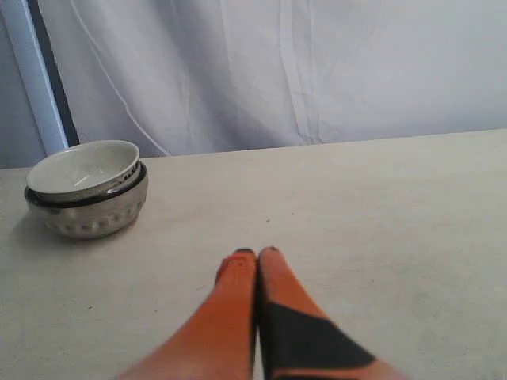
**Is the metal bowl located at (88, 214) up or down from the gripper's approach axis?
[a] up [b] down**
b

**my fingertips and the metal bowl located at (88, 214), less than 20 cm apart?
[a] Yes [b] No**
b

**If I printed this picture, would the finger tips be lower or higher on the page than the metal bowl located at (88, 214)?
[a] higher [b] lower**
b

